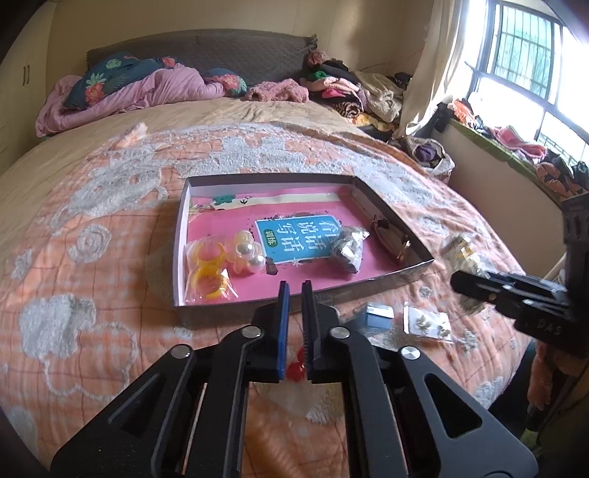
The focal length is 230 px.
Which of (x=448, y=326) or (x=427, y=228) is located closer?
(x=448, y=326)

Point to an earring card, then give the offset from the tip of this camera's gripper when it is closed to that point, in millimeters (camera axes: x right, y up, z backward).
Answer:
(429, 324), offset (157, -69, -84)

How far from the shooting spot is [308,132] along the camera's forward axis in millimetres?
715

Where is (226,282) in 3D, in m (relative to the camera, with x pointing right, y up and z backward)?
(-0.067, -0.047, -0.216)

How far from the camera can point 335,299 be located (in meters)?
0.221

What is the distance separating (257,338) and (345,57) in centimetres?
255.0

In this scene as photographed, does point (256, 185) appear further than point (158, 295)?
Yes

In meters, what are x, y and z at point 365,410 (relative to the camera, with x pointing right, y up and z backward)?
(0.019, -0.046, -0.044)

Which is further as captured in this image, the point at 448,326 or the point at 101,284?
the point at 448,326

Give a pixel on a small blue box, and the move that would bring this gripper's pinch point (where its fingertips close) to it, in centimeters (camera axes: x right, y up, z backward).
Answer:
(379,314), offset (7.9, -3.9, -5.9)

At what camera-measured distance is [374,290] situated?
0.795 ft

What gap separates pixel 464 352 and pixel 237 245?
0.980ft

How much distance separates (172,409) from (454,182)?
6.465ft

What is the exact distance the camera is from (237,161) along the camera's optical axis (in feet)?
1.521

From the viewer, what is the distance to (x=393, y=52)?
157.5 centimetres

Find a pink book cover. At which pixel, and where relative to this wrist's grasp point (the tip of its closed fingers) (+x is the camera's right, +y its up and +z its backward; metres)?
[295,239], offset (0.002, 0.028, -0.162)

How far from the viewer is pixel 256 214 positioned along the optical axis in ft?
1.077

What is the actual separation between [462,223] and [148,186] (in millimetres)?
652

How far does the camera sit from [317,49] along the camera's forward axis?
157.3cm

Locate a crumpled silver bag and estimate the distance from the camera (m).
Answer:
[348,247], 0.254 m

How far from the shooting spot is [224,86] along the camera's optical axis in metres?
1.191
